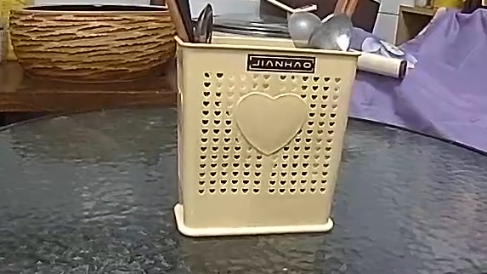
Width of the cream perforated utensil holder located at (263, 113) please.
The cream perforated utensil holder located at (263, 113) measures 13.4 cm across.

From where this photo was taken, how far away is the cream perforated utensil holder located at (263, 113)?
The cream perforated utensil holder located at (263, 113) sits 39.9 cm from the camera.

